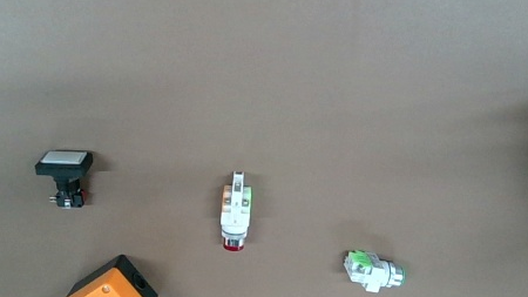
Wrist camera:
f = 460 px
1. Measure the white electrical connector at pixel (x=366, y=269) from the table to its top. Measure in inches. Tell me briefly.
It stands 1.4 inches high.
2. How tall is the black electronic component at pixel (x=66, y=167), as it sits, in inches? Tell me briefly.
I'd say 1.3 inches.
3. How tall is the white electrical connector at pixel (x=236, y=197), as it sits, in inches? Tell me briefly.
It stands 1.3 inches high.
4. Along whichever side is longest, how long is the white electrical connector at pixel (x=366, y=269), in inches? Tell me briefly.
Looks like 2.6 inches.
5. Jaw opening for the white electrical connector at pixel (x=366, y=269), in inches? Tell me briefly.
1.5 inches, roughly.
